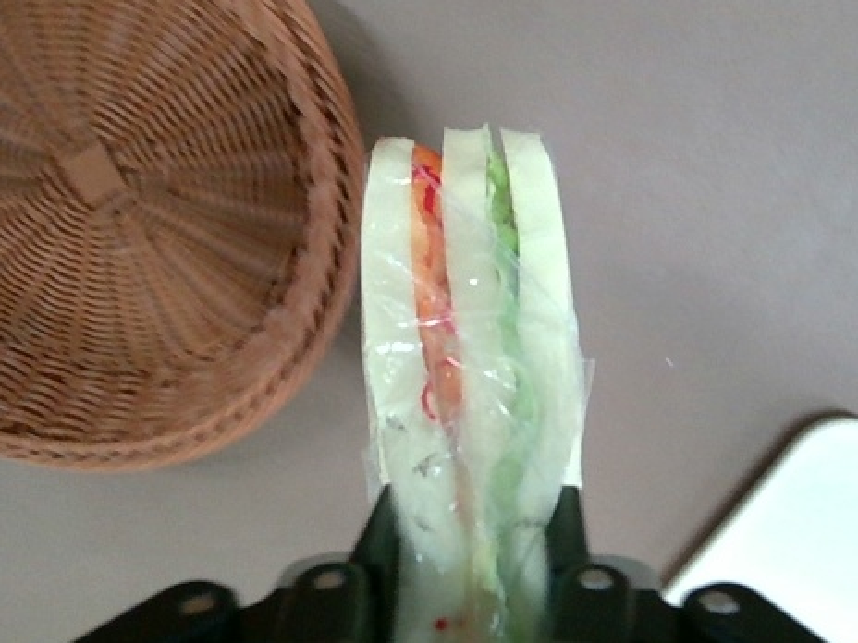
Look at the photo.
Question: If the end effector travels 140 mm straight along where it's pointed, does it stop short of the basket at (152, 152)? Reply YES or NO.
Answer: YES

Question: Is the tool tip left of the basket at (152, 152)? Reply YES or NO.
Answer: NO

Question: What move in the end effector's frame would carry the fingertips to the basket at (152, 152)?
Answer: 184 mm left, 88 mm up, 221 mm forward

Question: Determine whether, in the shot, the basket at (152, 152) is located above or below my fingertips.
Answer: above

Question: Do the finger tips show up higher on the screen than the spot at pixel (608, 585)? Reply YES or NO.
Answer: YES

